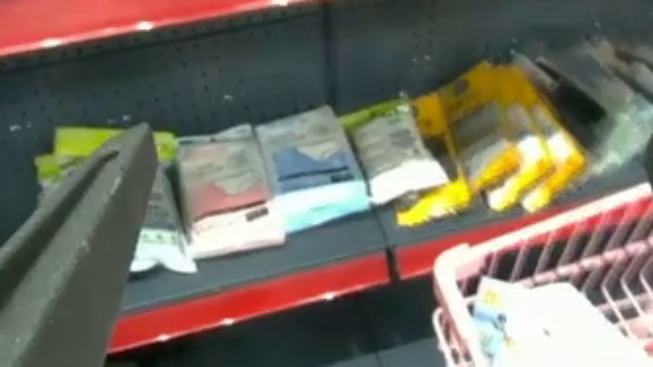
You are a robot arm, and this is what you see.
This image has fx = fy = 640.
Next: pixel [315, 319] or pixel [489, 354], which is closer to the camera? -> pixel [489, 354]
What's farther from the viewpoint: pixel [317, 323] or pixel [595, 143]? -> pixel [317, 323]
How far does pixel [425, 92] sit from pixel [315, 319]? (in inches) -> about 18.2 inches
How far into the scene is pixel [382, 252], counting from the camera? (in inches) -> about 31.3 inches
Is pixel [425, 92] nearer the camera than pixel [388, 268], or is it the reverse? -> pixel [388, 268]
